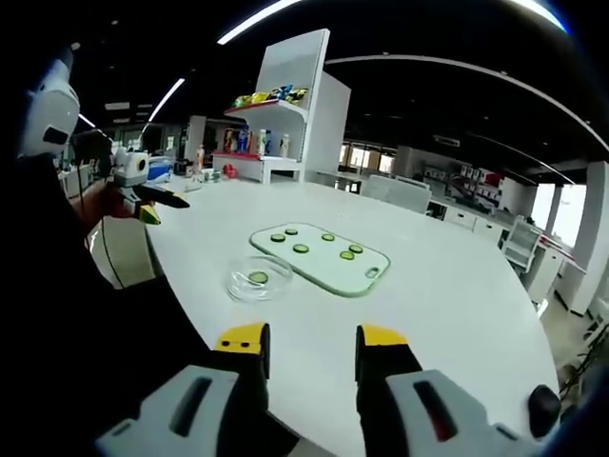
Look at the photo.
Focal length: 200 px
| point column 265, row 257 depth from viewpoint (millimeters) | 374 |
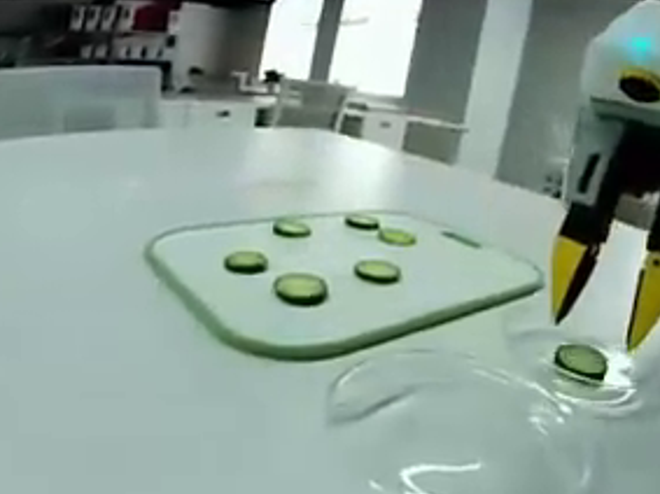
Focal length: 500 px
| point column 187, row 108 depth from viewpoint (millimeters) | 2467 |
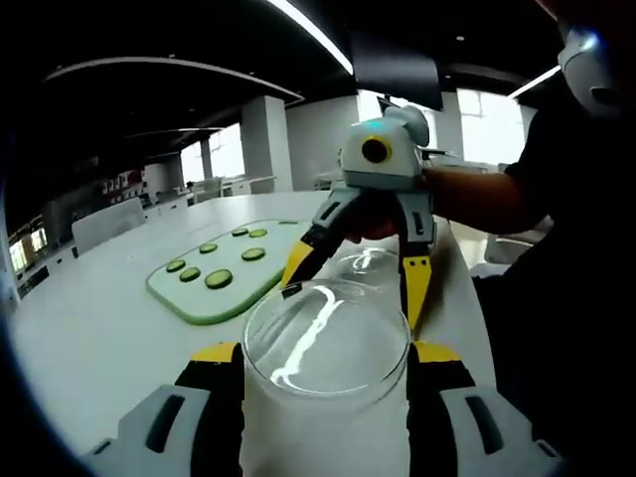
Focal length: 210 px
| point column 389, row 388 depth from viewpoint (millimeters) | 90 |
